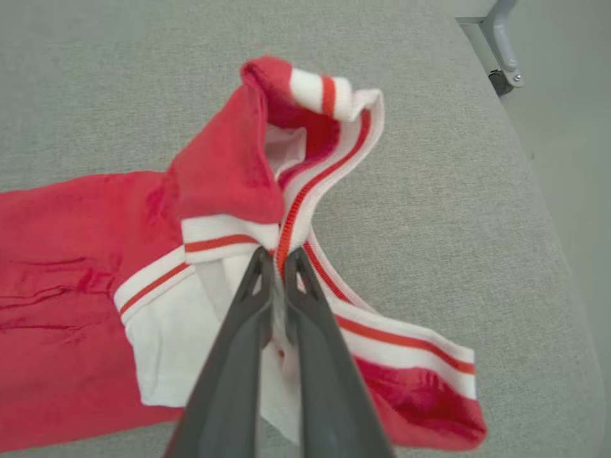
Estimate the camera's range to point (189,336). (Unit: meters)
0.158 m
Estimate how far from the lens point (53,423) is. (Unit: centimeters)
14.9 cm
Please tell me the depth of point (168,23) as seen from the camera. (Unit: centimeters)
25.5 cm
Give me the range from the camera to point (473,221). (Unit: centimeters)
25.3 cm
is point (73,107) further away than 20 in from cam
no
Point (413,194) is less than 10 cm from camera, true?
no
